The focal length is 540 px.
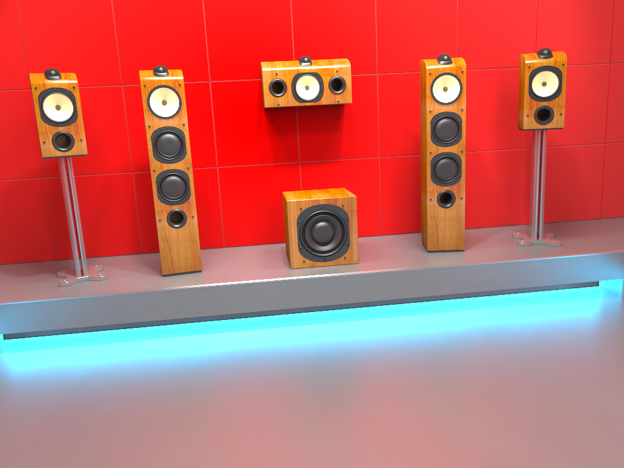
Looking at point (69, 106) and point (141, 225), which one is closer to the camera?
point (69, 106)

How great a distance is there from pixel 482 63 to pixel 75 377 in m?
2.83

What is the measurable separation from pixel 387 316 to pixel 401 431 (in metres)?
1.03

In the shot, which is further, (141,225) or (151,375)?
(141,225)

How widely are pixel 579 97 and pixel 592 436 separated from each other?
2447 millimetres

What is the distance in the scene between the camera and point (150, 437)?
5.92ft

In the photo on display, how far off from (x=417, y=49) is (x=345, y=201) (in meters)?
1.16

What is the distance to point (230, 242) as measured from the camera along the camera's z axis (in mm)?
3364

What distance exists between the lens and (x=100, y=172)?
3.19 meters

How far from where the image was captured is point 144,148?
10.5 ft

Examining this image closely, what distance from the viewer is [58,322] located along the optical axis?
8.35 feet

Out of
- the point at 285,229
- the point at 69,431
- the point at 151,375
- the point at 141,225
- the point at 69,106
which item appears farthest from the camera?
the point at 141,225

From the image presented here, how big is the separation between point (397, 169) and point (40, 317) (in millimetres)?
2152

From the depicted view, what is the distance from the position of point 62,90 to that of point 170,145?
0.56 m

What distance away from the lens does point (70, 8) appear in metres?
2.99

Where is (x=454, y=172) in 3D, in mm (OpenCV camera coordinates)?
(759, -327, 2884)

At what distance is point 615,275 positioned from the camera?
2.84 metres

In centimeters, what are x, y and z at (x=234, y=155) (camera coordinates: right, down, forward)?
(-46, -48, 326)

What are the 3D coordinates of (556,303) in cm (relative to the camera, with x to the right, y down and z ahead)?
(127, 36, 282)

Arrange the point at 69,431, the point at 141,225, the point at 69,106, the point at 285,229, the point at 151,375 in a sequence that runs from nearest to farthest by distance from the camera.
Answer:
the point at 69,431, the point at 151,375, the point at 69,106, the point at 285,229, the point at 141,225

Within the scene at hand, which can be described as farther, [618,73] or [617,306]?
[618,73]

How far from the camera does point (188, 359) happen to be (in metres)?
2.39

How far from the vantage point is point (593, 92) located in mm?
3441
